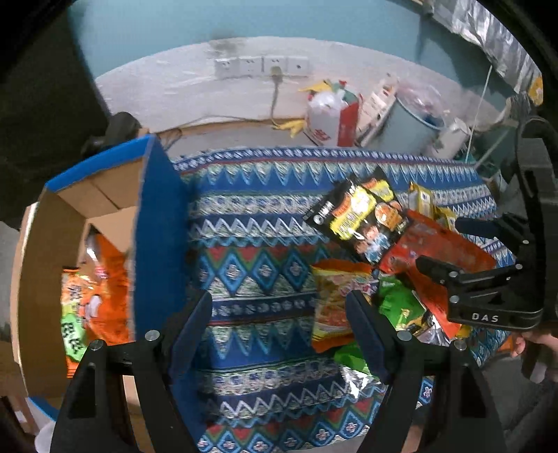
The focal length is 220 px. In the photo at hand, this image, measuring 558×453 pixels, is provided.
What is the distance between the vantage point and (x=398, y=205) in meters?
0.268

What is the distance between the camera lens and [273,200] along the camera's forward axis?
0.909 ft

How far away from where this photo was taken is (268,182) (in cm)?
28.3

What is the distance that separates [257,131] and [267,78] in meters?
0.247

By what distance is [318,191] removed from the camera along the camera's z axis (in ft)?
0.958

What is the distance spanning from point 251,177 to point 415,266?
0.236 meters

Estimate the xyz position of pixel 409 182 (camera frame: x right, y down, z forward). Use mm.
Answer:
(228, -92, 312)

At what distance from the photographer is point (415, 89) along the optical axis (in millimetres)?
523

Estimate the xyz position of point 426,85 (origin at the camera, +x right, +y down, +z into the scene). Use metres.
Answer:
(0.533, -0.537, 0.483)

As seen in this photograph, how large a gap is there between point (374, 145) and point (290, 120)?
0.393 meters

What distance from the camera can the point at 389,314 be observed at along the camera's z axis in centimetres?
18.1

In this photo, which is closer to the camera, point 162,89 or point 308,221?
point 308,221

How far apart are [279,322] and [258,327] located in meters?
0.023

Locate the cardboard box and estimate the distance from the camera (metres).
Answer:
[160, 237], 0.170 metres

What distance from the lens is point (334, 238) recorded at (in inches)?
10.09

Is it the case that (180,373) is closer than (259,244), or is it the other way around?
(180,373)

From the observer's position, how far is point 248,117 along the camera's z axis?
2.652ft

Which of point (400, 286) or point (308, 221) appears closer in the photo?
point (400, 286)
